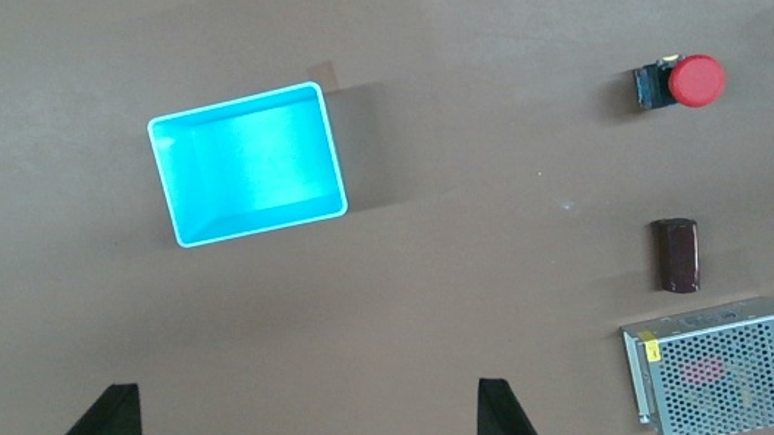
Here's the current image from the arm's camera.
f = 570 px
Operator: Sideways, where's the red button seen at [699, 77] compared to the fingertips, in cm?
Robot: 26.9 cm right
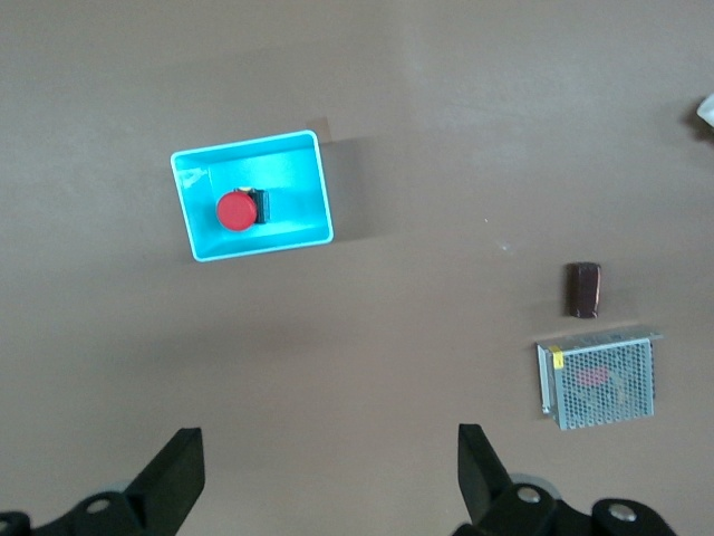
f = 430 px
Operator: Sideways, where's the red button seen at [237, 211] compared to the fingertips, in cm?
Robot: 10.8 cm left
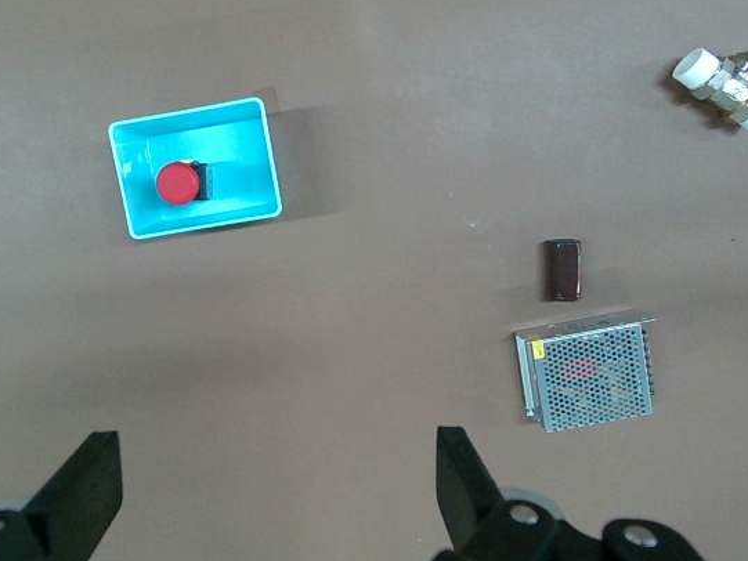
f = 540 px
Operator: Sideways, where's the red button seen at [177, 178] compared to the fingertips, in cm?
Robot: 11.3 cm left
